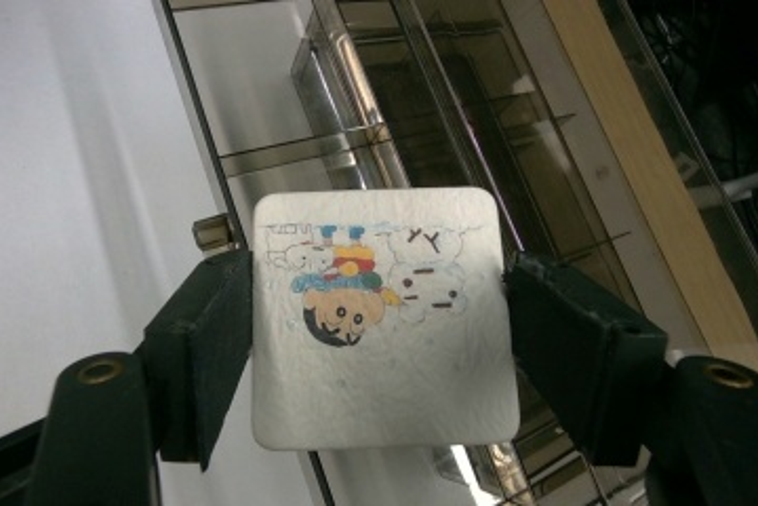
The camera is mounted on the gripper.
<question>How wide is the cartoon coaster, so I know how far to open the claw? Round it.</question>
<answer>5 cm</answer>
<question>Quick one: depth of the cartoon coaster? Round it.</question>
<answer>9 cm</answer>
